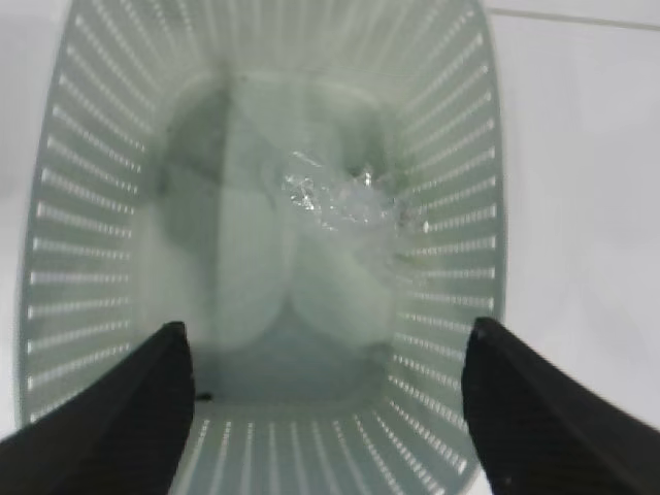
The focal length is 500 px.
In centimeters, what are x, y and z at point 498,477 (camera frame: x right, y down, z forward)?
(3.3, 5.0, 10.2)

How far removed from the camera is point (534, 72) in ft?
0.93

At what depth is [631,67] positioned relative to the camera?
292 millimetres

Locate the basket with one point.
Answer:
(62, 206)

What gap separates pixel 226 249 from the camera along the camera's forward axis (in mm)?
244

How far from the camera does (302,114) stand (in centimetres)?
26.3

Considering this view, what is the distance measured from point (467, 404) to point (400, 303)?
0.419ft

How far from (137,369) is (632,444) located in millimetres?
80

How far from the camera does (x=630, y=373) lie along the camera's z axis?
0.27 m

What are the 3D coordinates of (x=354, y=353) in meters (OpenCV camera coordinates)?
(0.011, 0.061, 0.248)

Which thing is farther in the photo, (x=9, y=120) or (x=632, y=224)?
(x=632, y=224)

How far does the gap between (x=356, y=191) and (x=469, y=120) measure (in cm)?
7.5

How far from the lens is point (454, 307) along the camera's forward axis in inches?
9.67

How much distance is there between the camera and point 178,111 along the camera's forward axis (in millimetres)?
251

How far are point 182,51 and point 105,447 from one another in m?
0.20

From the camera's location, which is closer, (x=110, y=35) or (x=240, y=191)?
(x=110, y=35)

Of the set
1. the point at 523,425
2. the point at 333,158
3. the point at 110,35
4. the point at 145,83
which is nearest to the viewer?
the point at 523,425

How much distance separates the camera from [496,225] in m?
0.27
